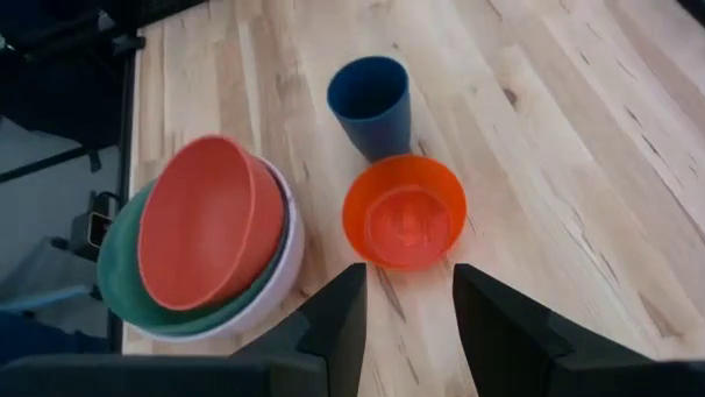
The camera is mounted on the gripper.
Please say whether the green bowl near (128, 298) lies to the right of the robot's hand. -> no
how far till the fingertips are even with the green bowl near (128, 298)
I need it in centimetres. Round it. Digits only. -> 18
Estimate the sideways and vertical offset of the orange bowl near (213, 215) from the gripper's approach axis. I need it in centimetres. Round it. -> left by 17; down by 8
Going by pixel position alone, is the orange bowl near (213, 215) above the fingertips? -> yes
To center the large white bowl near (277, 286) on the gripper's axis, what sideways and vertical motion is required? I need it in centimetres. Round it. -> left by 9; down by 11
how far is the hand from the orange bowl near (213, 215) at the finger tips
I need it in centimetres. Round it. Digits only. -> 32
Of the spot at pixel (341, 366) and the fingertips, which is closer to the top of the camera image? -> the fingertips
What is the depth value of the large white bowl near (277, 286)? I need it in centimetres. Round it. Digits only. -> 31
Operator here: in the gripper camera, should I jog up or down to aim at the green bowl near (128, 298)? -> down
